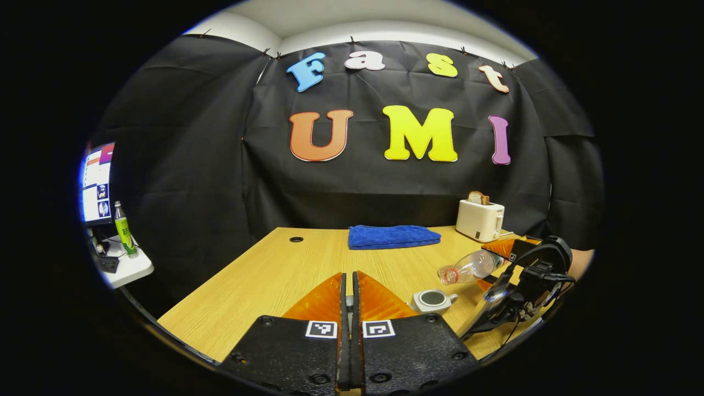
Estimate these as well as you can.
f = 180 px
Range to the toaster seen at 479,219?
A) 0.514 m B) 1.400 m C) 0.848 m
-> A)
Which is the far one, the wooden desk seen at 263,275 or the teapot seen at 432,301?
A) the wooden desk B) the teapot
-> A)
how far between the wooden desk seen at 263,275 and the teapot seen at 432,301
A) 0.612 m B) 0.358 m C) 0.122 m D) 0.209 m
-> B)
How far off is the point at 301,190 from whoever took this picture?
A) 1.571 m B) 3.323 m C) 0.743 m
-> C)
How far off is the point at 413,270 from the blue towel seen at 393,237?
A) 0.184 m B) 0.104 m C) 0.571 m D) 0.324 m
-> A)
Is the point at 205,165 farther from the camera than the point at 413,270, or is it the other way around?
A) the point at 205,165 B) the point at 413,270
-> A)
